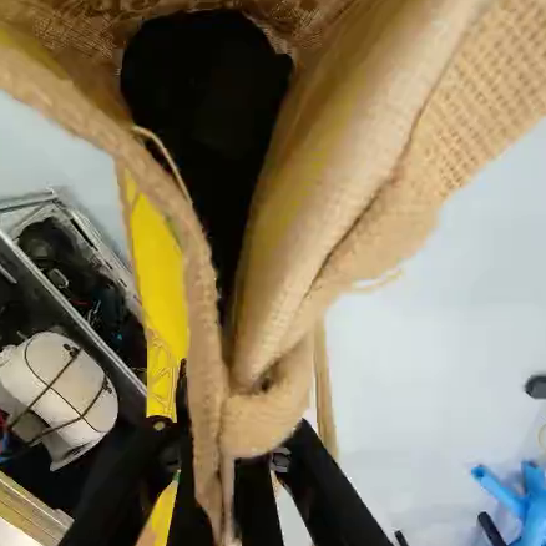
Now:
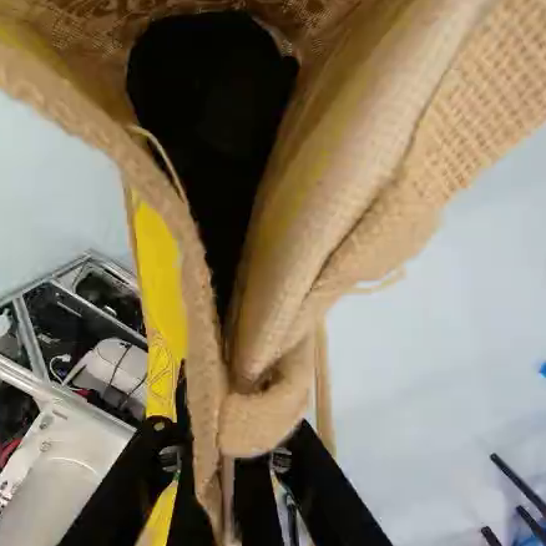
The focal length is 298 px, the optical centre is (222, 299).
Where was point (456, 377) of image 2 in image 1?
[401, 456]
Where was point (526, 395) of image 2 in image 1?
[451, 488]
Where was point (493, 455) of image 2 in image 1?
[397, 532]
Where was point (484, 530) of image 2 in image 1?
out of view
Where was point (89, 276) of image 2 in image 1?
[46, 221]
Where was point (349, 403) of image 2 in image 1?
hidden
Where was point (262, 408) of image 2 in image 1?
moved
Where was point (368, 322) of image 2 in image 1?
[346, 380]
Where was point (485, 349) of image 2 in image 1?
[437, 439]
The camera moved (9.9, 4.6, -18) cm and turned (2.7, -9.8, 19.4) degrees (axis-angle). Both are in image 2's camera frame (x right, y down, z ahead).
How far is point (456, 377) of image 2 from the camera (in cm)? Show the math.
Same point in image 1: (401, 456)
Lens distortion: small
Without the rotation = (401, 456) rotated by (-2.7, 9.8, -19.4) degrees = (539, 409)
Shift in x = 539 − 456 = 83 px
Pixels from centre = 539 − 222 = 317 px
Depth = (focal length × move right − pixels from centre × move ahead) ÷ shift = (298 × 9.9 − 317 × (-18)) ÷ 83 = (2950.2 − (-5706)) ÷ 83 = 8656.2 ÷ 83 = 104.3 cm
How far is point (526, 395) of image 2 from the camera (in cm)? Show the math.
Same point in image 1: (451, 488)
Lens distortion: too large to triangulate
Depth by eye ≈ 105.9 cm
